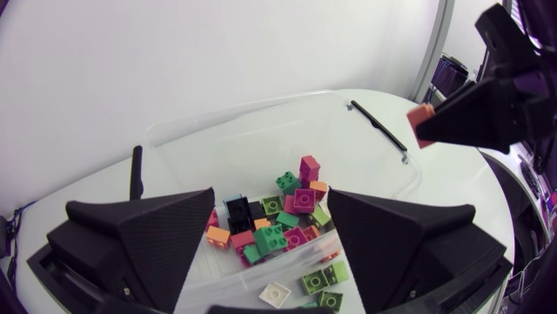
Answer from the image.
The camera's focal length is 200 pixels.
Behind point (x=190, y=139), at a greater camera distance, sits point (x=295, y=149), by 8.7 centimetres.
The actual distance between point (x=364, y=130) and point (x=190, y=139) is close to 22.6 centimetres.
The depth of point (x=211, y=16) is 32.4 centimetres.
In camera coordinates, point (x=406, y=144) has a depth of 48.0 centimetres.
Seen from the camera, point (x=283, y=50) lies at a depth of 47.5 centimetres.
